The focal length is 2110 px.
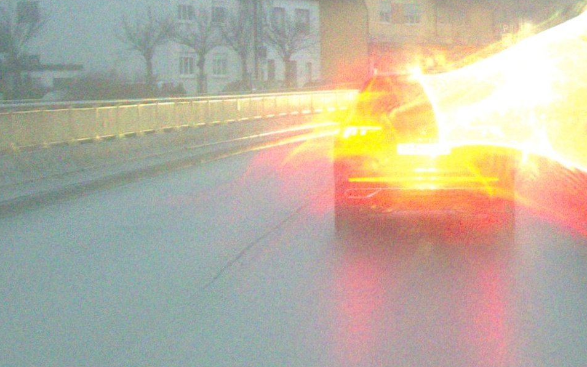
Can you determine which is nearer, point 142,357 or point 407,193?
point 142,357

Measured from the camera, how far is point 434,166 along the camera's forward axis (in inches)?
787

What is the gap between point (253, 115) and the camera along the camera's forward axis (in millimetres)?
50080

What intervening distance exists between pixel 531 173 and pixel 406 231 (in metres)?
1.32

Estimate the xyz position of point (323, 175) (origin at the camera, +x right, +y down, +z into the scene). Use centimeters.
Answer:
(28, -8, 2004)

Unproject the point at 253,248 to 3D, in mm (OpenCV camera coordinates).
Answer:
(-361, 584, 19133)

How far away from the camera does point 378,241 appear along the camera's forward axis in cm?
1996

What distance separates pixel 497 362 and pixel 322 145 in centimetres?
848

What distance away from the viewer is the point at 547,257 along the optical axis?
1969 centimetres

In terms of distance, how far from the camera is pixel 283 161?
20.2 m

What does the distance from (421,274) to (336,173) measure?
4.07 feet

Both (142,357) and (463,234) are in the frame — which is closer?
(142,357)

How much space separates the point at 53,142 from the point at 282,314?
16.1 metres

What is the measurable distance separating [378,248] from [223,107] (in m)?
26.2

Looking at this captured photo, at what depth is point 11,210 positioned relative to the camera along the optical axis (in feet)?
76.4

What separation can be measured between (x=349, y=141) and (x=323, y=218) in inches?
30.1

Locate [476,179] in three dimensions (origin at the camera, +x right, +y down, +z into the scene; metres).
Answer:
(1.73, -0.04, 19.90)

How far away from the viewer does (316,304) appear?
14.1m

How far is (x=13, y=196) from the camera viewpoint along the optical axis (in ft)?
82.6

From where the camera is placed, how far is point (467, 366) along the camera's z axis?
11485 millimetres

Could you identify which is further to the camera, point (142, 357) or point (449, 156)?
point (449, 156)
